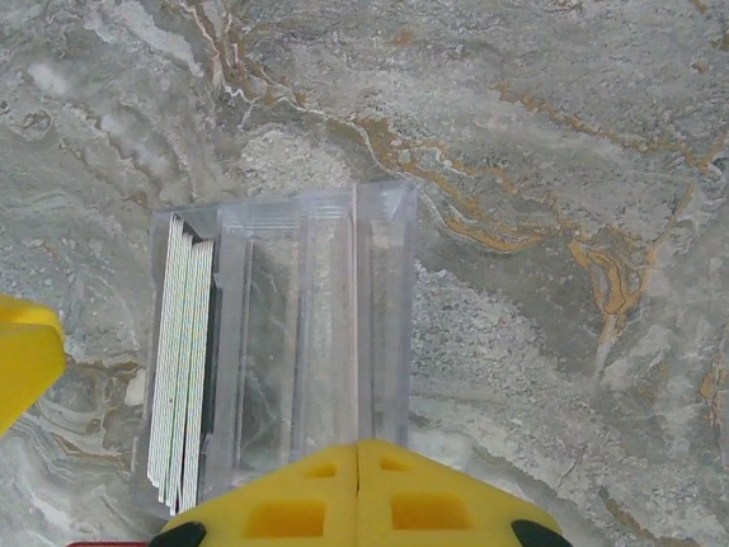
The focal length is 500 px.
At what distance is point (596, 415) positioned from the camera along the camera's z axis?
0.540 ft

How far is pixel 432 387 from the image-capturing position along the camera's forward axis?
0.598 ft

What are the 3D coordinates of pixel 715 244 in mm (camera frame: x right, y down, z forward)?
(112, -9, 160)

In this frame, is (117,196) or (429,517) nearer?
(429,517)

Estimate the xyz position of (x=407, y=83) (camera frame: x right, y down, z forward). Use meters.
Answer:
(0.017, -0.076, 0.199)

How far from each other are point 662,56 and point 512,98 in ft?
0.163

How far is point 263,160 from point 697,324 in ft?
0.568

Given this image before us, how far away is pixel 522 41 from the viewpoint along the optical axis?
0.186 meters

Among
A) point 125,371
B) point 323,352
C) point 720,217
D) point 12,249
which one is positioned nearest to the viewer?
point 720,217

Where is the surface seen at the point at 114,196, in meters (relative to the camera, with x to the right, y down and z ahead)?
(-0.123, -0.038, 0.240)

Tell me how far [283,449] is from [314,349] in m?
0.043

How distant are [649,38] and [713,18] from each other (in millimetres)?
19

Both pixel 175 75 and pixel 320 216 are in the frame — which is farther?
pixel 175 75

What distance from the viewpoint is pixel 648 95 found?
0.171 meters

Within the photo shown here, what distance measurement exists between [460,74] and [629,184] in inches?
2.92

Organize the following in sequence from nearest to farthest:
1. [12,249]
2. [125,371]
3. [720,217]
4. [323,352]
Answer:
[720,217] < [323,352] < [125,371] < [12,249]

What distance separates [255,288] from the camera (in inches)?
8.22

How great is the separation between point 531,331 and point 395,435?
6.2 centimetres

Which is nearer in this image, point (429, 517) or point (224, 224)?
point (429, 517)

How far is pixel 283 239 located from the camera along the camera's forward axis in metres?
0.207

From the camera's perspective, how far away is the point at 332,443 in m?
0.191

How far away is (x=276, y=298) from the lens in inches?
8.09

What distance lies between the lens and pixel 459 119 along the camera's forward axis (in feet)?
0.625
